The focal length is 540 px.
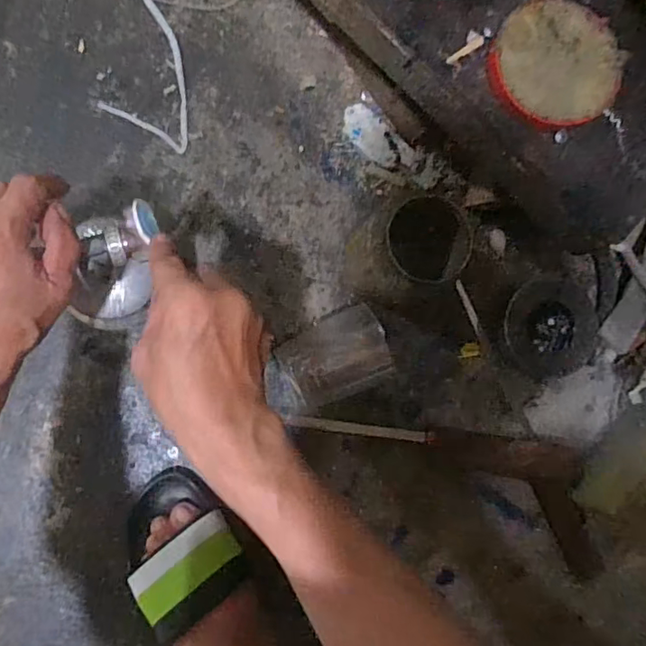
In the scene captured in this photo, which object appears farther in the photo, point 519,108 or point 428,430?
point 428,430

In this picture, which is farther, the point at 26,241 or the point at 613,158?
the point at 613,158

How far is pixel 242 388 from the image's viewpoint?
30.3 centimetres

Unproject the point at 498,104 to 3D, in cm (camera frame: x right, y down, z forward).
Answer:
(13.8, -17.2, 42.5)

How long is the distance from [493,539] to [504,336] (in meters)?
0.225

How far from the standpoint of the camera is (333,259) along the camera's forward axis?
0.586 metres

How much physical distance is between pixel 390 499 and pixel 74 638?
34.3 centimetres

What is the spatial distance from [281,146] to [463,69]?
0.726ft

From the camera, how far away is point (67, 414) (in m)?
0.532

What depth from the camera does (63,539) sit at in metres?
0.526

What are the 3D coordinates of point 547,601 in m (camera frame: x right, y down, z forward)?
(0.244, 0.303, 0.611)

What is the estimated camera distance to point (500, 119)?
1.414 ft

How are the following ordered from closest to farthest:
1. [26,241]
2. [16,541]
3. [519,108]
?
[26,241]
[519,108]
[16,541]

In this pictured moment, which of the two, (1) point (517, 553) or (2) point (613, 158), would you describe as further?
(1) point (517, 553)

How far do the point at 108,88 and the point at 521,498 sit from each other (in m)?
0.632

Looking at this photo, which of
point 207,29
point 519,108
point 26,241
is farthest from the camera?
point 207,29

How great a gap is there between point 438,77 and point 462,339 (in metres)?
0.290

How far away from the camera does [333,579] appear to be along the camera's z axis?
0.285 m

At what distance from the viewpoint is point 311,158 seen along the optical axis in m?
0.588

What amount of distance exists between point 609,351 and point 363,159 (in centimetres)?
35.4

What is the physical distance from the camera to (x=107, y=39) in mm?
554

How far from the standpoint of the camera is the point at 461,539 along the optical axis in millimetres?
609

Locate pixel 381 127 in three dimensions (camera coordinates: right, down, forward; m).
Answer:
(0.065, -0.219, 0.598)
